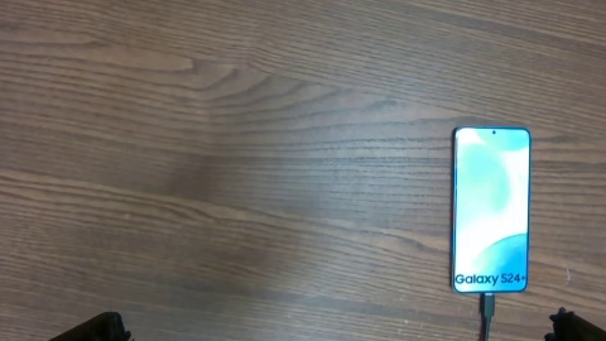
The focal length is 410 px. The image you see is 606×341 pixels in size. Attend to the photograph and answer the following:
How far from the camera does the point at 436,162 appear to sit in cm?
38.3

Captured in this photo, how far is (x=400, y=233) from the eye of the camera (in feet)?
1.246

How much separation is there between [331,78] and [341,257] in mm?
164

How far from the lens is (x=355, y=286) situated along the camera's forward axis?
0.376 metres

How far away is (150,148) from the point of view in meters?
0.371

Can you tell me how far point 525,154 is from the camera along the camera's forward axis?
37.8cm

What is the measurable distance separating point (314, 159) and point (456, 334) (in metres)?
0.217

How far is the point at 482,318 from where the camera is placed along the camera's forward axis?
15.00 inches

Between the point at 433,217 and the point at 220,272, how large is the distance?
20.4 centimetres

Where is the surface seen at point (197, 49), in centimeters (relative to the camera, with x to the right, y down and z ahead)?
(-9.2, -10.6, 37.5)

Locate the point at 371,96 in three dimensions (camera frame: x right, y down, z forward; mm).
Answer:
(64, -68, 382)

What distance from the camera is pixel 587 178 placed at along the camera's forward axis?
1.279 feet

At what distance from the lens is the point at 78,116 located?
36.9 cm

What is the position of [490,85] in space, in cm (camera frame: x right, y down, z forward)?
(18.1, -8.2, 38.8)

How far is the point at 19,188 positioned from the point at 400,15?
0.371m

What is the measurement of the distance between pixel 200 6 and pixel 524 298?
0.411m

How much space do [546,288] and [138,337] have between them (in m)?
0.390

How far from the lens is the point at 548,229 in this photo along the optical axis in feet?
1.268
